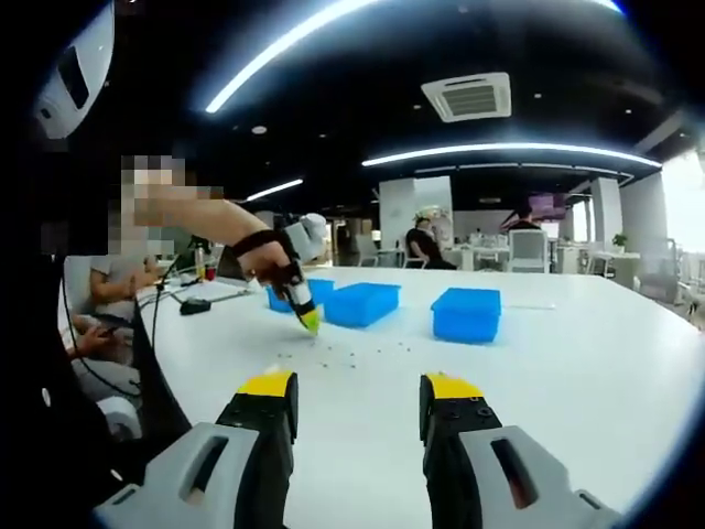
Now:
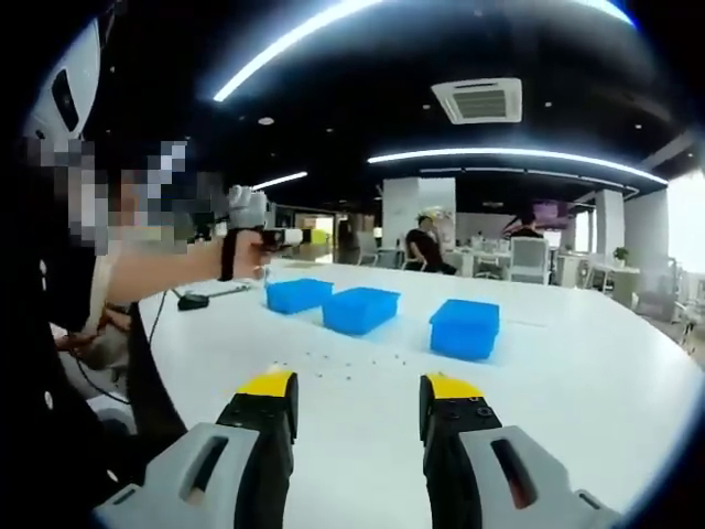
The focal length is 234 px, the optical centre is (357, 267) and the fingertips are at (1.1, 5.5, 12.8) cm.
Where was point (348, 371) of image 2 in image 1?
[352, 360]
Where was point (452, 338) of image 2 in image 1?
[455, 324]
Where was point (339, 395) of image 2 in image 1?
[342, 385]
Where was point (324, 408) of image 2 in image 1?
[329, 396]
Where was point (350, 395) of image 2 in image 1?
[353, 385]
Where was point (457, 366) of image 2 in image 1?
[461, 352]
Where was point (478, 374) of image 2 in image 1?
[483, 356]
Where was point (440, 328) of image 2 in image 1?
[442, 315]
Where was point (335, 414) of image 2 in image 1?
[340, 402]
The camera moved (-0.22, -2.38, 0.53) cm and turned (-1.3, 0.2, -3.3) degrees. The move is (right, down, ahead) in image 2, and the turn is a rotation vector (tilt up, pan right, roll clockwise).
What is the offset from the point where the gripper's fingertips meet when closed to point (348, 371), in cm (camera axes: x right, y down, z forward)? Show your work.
Same point in image 1: (352, 360)
Lens distortion: too large to triangulate
Depth by eye ≈ 30.9 cm
Right of the camera ≈ -1.2 cm
Down from the camera ≈ 14.9 cm
From the fingertips = (right, down, depth) − fingertips = (-1.2, 14.9, 30.9) − (1.1, 5.5, 12.8) = (-2.3, 9.4, 18.1) cm
Would the fingertips close on that exact spot? no
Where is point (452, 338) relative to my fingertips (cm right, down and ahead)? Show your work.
Same point in image 1: (455, 324)
Lens distortion: too large to triangulate
Depth by eye ≈ 34.6 cm
Right of the camera ≈ 15.5 cm
Down from the camera ≈ 11.7 cm
From the fingertips = (right, down, depth) − fingertips = (15.5, 11.7, 34.6) − (1.1, 5.5, 12.8) = (14.4, 6.2, 21.8) cm
Would the fingertips close on that exact spot? no
